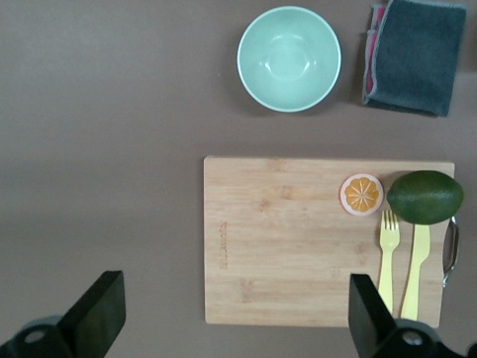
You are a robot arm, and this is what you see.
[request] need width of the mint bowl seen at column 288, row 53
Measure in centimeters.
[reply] roughly 12.0 cm
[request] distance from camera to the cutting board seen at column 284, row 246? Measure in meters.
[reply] I'd say 0.519 m.
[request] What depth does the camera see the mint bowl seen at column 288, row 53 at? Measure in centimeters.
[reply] Its depth is about 48.1 cm.
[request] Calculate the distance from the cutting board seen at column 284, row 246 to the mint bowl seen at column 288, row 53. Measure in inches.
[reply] 10.0 in
